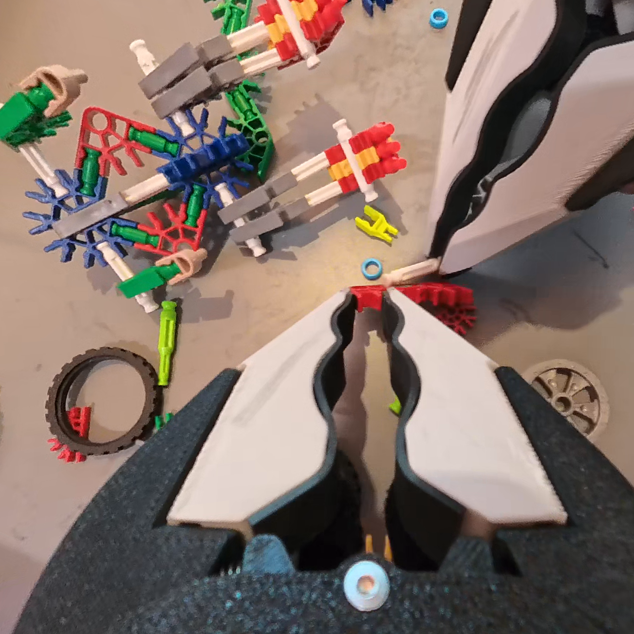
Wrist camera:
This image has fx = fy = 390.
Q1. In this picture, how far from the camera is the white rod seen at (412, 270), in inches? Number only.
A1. 6.8

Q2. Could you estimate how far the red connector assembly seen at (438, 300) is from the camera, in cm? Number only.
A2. 16.0

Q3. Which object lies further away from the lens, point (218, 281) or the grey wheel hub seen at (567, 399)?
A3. point (218, 281)

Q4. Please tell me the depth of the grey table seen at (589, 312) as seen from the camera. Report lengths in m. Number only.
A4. 0.161

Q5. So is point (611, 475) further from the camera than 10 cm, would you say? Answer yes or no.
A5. no

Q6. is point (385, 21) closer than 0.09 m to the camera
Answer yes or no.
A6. no

